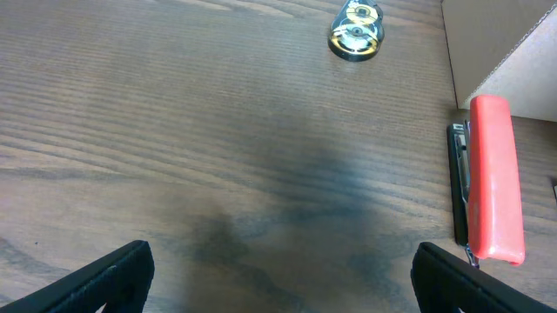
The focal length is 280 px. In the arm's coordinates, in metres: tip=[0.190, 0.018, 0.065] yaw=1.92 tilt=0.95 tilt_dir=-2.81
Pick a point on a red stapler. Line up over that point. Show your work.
Red stapler: pixel (496, 178)
Going straight down, the gripper lands at: (275, 278)
Gap right in the picture ≈ 0.122 m
Gap up in the picture ≈ 0.048 m
Picture right, in the arm's axes = (cos(yaw), sin(yaw)) = (cos(1.92), sin(1.92)) = (-0.342, 0.940)
Picture up, in the arm's axes = (-sin(yaw), cos(yaw)) = (-0.940, -0.342)
Move = gap right * picture right + gap up * picture up = 0.122 * (-0.342, 0.940) + 0.048 * (-0.940, -0.342) = (-0.087, 0.098) m
Target = tip + move = (0.190, 0.018) + (-0.087, 0.098) = (0.103, 0.116) m
Length of the move = sqrt((-0.087)^2 + 0.098^2) = 0.131 m
Already lined up (within 0.02 m)? 0.131 >= 0.02, so no
